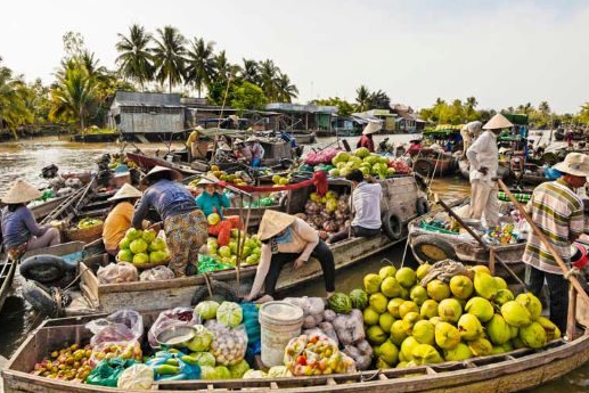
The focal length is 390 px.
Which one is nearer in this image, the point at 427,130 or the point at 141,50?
the point at 427,130

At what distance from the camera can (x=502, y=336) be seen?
3.45 meters

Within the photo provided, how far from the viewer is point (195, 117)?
34.1 metres

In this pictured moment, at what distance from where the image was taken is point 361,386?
2948 mm

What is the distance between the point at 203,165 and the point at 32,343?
8.75 metres

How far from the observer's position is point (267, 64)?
163 ft

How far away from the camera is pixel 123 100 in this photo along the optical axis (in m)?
31.4

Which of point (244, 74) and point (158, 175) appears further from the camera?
point (244, 74)

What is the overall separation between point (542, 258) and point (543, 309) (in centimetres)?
127

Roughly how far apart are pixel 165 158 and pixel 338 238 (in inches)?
348

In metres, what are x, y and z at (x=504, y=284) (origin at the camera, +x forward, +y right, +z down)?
(3.68, 1.91, 0.80)

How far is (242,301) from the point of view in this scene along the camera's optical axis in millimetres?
4398

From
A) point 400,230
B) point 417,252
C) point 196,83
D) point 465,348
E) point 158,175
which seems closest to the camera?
point 465,348

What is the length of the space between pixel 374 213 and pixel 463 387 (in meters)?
3.43

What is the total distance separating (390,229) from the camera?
23.6 ft

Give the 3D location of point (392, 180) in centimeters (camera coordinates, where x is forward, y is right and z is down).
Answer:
(744, 181, -29)

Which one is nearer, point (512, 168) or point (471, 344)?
point (471, 344)

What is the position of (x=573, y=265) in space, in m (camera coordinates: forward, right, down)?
(5.12, 3.51, 0.88)

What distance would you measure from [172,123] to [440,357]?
34.2 meters

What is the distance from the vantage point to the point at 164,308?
4.35 metres

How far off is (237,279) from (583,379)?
12.0ft

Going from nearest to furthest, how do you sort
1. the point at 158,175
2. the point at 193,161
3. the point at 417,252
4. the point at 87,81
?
the point at 158,175
the point at 417,252
the point at 193,161
the point at 87,81

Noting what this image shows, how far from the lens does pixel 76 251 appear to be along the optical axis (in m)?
5.29
